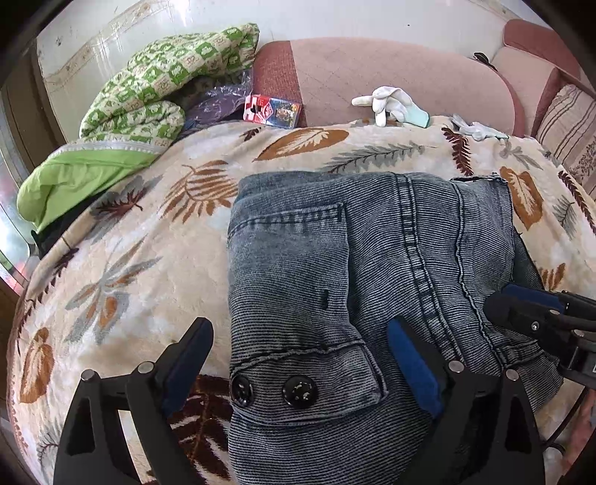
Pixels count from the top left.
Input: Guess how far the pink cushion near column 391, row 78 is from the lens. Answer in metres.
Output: 0.342
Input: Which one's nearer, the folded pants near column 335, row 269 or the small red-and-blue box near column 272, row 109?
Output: folded pants
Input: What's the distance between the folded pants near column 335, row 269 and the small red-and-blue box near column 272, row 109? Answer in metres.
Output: 0.407
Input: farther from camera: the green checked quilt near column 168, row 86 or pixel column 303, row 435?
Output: green checked quilt near column 168, row 86
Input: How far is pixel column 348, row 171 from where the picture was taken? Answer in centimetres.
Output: 26.2
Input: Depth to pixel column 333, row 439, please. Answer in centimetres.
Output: 6.6
